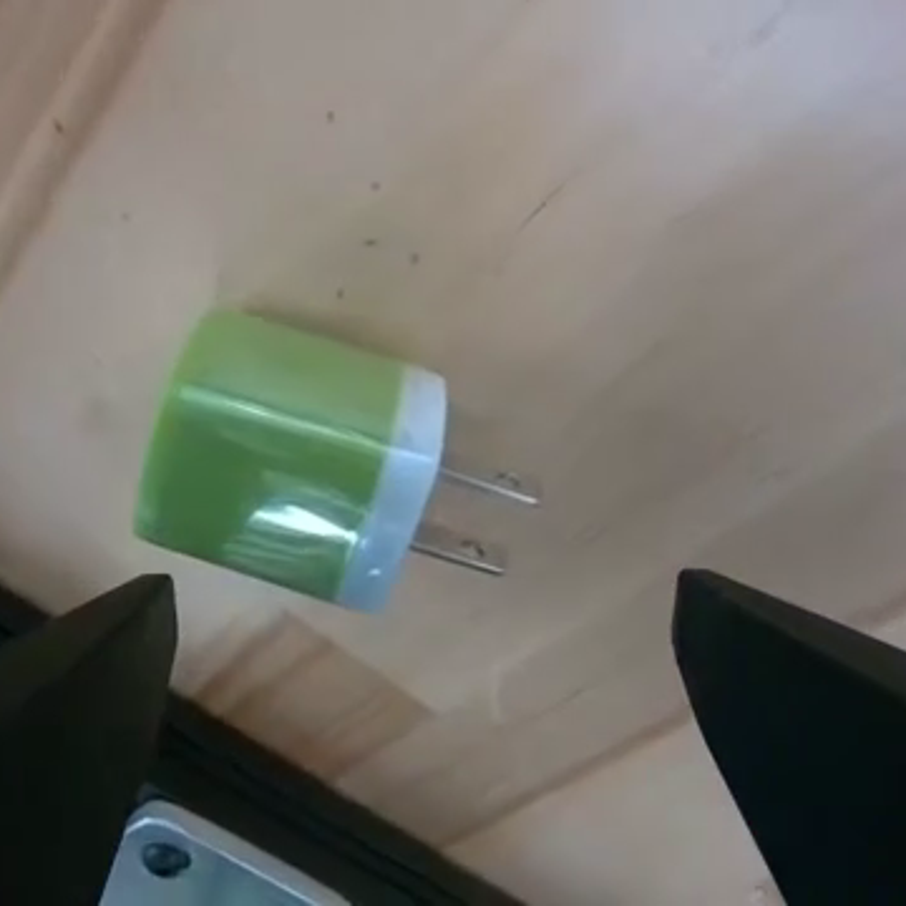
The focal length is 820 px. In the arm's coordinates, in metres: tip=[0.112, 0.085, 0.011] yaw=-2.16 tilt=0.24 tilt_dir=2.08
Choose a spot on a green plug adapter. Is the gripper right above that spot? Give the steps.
Green plug adapter: at (298, 464)
Where the gripper would land: (433, 498)
Gap right in the image ≈ -0.016 m
Gap up in the image ≈ 0.023 m
Image right, in the arm's axes = (cos(yaw), sin(yaw)) = (cos(-2.16), sin(-2.16)) = (-0.556, -0.831)
Image up, in the arm's axes = (-sin(yaw), cos(yaw)) = (0.831, -0.556)
Move = gap right × image right + gap up × image up = -0.016 × (-0.556, -0.831) + 0.023 × (0.831, -0.556) = (0.028, 0.001) m
New position = tip + move = (0.112, 0.085) + (0.028, 0.001) = (0.140, 0.086) m
Length of the move = √(0.028² + 0.001²) = 0.028 m
Lined up (within 0.02 m)? 0.028 ≥ 0.02, so no
